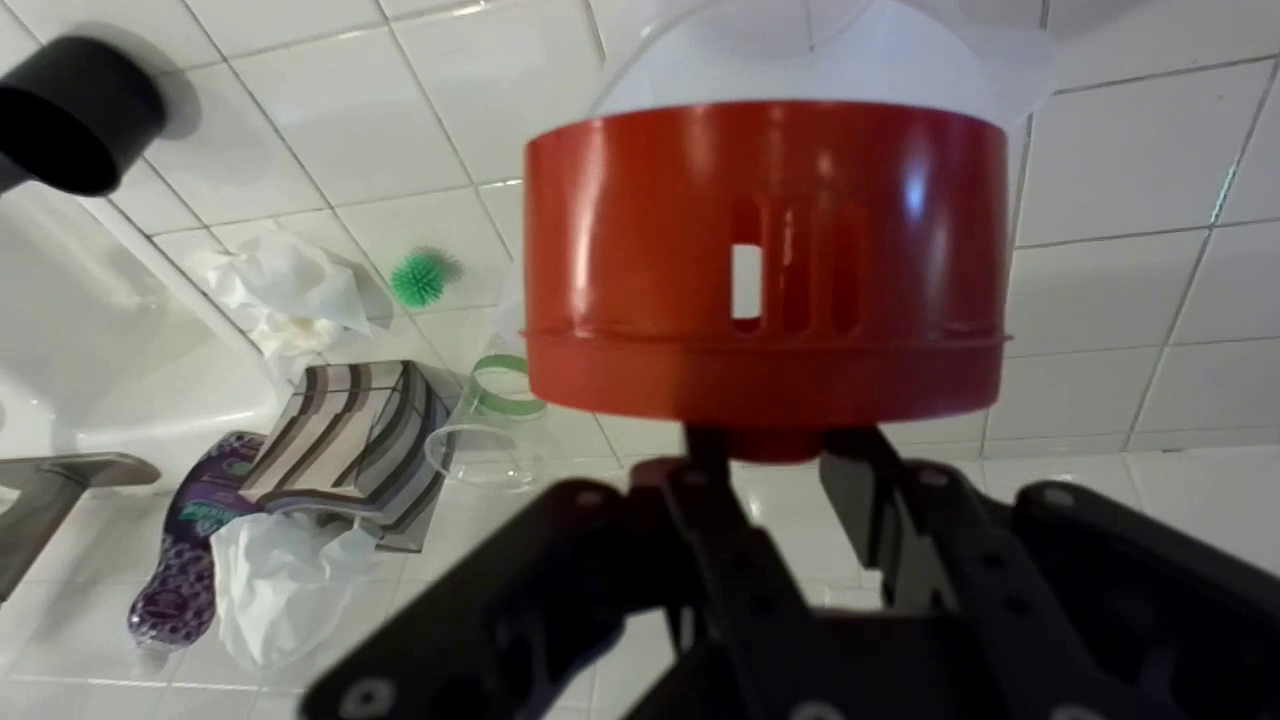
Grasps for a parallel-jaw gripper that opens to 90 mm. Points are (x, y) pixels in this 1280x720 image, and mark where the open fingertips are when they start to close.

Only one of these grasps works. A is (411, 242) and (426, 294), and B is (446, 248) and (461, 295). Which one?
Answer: A

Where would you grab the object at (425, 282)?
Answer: [[373, 267], [471, 271]]

